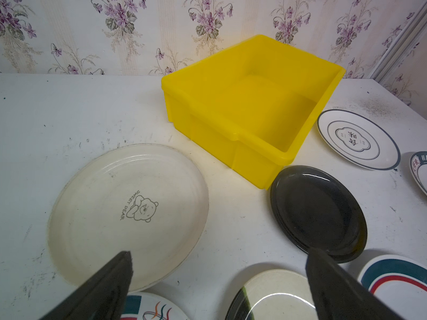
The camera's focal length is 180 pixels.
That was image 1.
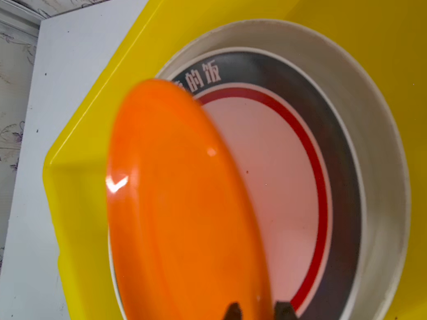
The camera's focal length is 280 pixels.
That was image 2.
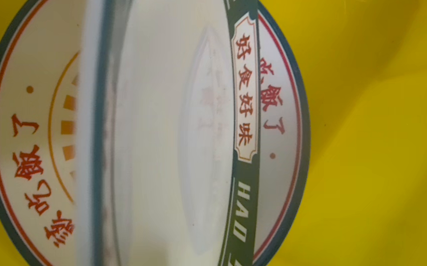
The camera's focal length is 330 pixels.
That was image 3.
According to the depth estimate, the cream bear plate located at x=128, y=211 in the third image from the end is 10.5 in from the camera.
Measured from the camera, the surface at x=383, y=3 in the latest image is 11.1 in away.
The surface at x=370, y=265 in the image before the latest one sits 4.1 in from the camera.
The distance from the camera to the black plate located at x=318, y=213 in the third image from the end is 11.5 in.
